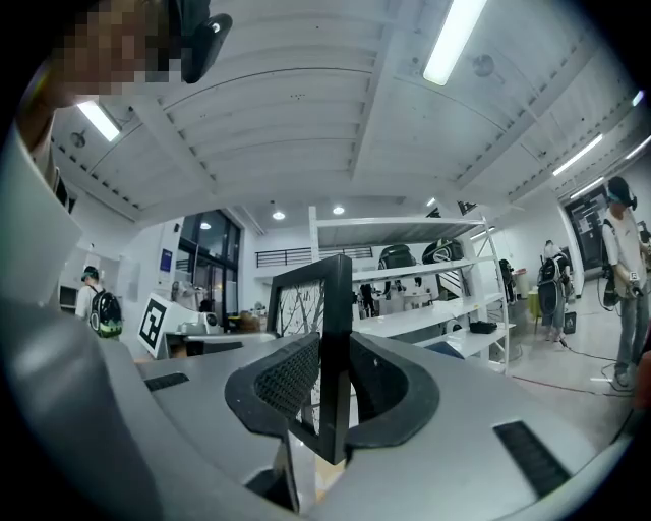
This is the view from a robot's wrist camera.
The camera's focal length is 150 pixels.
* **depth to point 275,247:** 7.525 metres.
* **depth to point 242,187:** 1.818 metres.
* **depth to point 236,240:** 6.418 metres.
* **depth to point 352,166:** 1.759 metres.
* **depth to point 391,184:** 2.004 metres.
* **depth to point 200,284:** 3.894 metres.
